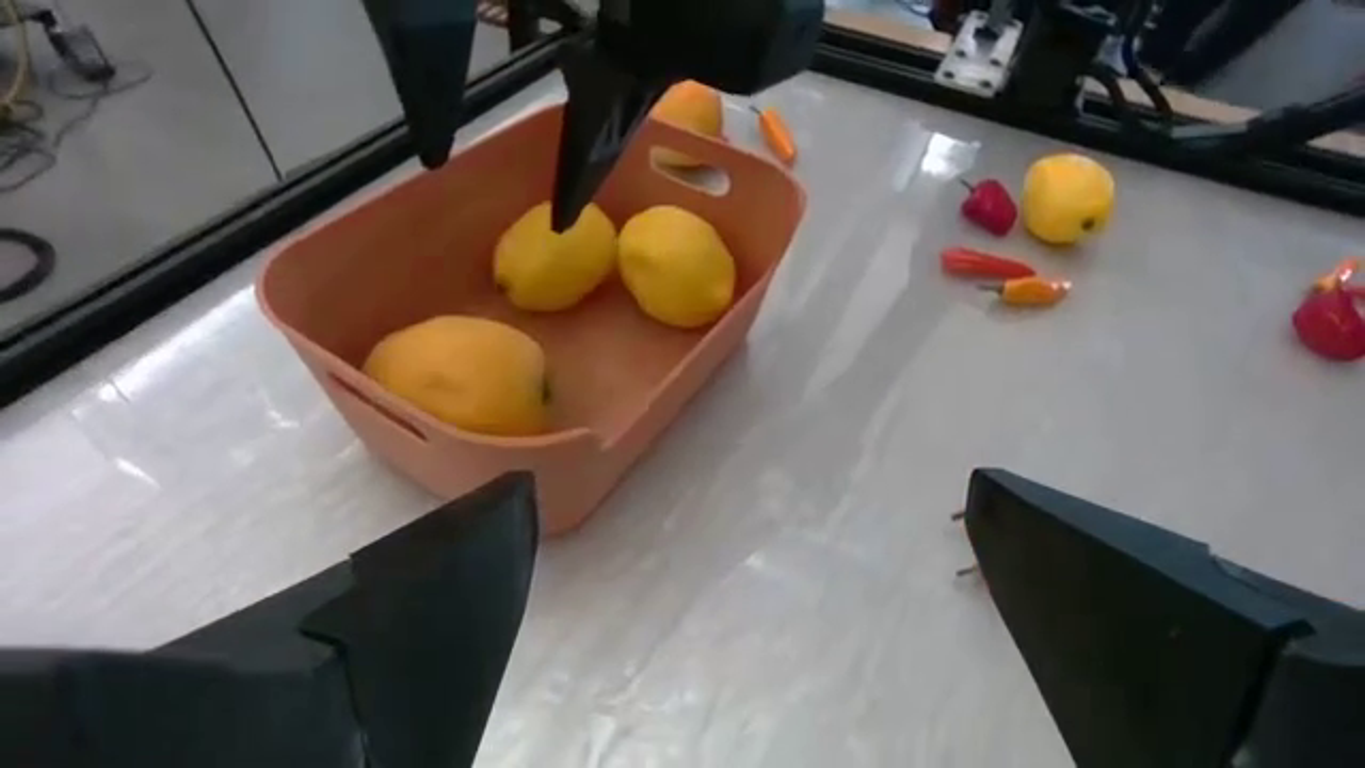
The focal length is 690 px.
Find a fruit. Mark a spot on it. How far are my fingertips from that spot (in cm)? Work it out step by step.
Where the fingertips would meet: pixel (752, 511), depth ≈ 11.0 cm
Fruit: pixel (675, 259), depth ≈ 32.3 cm
Ahead = object depth - fingertip depth = 32.3 - 11.0 = 21.3 cm
Right of the fingertips ≈ -1.6 cm
Down from the fingertips ≈ -8.0 cm
Total distance = √(ahead² + right² + down²) = √(21.3² + (-1.6)² + (-8.0)²) = 22.8 cm
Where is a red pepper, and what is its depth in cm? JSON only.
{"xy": [965, 263], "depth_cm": 40.2}
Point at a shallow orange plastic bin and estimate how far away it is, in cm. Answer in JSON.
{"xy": [391, 267], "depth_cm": 29.7}
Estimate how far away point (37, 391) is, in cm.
29.9
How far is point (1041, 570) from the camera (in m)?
0.087
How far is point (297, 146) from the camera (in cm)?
205.8
